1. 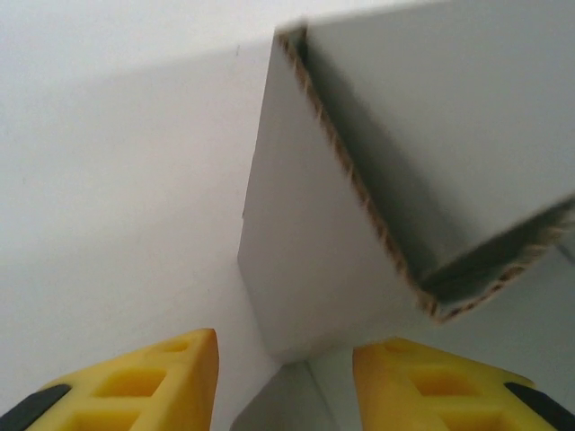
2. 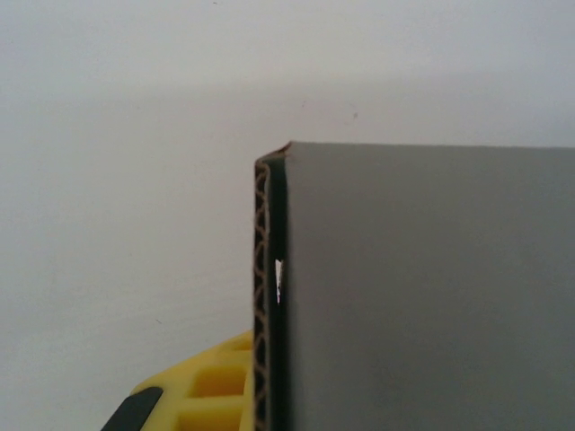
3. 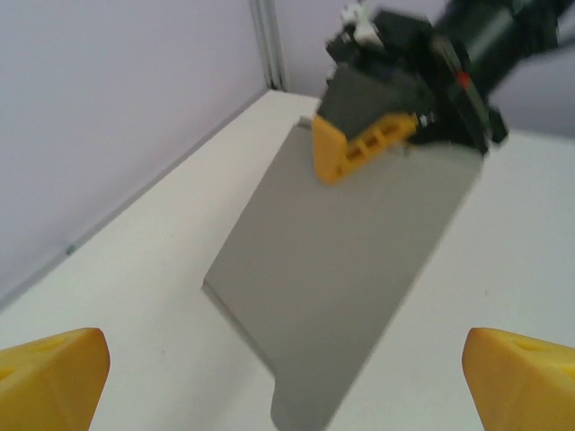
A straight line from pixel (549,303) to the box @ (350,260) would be 28.4 centimeters long.
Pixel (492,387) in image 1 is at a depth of 6.2 centimeters.
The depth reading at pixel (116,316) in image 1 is 12.4 centimeters.
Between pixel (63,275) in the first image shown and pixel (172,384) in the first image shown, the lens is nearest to pixel (172,384) in the first image shown.
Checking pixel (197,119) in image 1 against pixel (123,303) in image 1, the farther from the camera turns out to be pixel (197,119) in image 1.
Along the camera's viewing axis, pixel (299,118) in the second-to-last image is 25.3 centimeters out.
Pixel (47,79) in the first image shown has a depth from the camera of 14.8 centimeters.
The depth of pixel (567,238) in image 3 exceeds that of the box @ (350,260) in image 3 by 20.5 centimeters.
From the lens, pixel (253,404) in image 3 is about 32.5 centimeters away.
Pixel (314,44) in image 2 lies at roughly 27.5 centimeters from the camera.
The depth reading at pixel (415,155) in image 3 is 18.5 centimeters.
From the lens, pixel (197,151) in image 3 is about 64.7 centimeters away.
